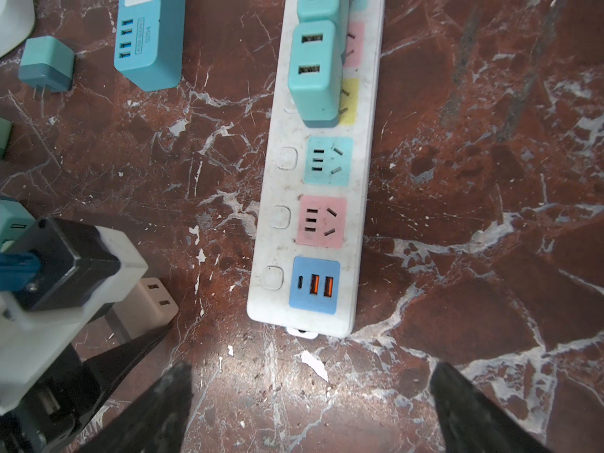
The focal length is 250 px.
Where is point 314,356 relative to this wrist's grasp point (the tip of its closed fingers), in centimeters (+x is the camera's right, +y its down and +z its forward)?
(0.9, 4.6, 10.9)

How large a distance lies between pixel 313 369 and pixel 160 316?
13.7 centimetres

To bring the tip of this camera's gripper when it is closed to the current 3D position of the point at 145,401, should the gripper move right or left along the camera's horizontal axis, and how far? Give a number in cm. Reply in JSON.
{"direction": "left", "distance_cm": 4.6}

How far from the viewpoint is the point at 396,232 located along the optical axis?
0.198 m

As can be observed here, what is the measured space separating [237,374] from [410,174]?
210mm

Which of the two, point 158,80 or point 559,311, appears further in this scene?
point 158,80

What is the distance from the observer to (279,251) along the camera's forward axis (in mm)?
189

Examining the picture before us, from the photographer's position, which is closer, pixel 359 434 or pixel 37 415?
pixel 37 415

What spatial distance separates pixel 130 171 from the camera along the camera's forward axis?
27.0 centimetres

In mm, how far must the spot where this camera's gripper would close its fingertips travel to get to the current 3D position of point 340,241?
97

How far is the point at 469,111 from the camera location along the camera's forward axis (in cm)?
19.4

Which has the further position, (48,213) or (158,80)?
(48,213)

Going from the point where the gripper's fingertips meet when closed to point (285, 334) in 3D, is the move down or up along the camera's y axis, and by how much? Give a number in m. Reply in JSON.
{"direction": "down", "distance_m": 0.033}

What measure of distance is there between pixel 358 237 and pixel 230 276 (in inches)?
4.75

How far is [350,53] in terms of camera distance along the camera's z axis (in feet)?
0.624

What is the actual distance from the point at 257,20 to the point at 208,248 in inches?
8.30

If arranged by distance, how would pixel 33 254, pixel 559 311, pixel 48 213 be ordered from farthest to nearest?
1. pixel 48 213
2. pixel 559 311
3. pixel 33 254

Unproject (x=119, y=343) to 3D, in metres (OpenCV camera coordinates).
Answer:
(-0.176, 0.106, 0.251)

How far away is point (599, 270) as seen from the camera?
164 mm

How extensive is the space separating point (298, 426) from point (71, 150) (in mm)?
354

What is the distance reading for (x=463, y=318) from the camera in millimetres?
180

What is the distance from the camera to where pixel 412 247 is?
0.193 m

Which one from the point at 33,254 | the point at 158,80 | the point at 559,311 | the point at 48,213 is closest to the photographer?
the point at 33,254

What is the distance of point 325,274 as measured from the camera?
17.8 centimetres

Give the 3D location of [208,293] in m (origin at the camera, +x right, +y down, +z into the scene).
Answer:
(-0.084, 0.056, 0.233)

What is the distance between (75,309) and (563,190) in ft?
1.014

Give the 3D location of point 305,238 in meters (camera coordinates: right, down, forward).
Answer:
(0.002, 0.009, 0.185)
